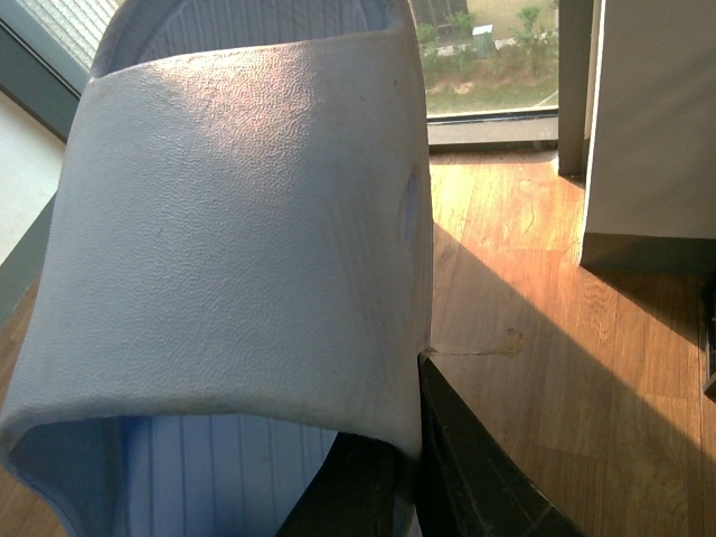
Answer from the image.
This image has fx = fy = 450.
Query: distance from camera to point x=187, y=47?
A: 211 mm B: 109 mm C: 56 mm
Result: B
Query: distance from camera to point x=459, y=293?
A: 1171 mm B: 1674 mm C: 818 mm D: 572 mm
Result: C
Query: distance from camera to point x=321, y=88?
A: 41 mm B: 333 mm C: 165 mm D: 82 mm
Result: D
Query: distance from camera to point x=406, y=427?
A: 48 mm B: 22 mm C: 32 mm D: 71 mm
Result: D
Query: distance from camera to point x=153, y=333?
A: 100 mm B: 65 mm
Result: B
